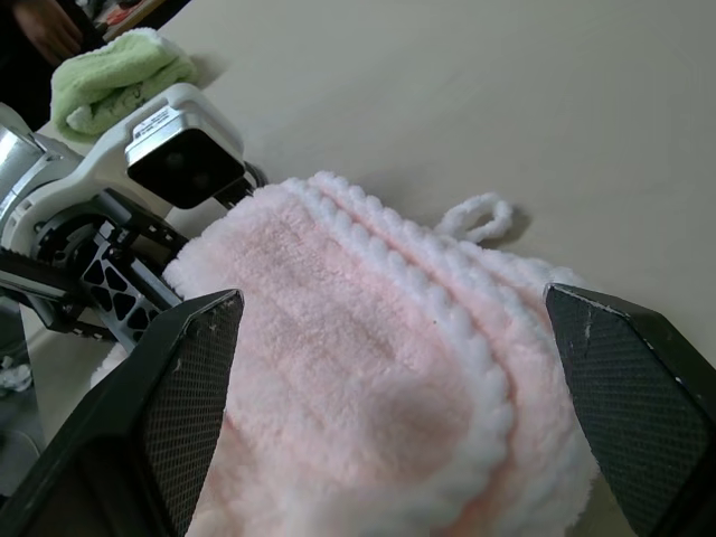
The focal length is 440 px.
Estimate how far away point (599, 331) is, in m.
0.079
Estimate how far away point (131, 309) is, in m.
0.179
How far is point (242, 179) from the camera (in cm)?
23.2
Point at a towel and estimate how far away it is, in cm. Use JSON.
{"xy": [103, 84], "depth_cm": 43.2}
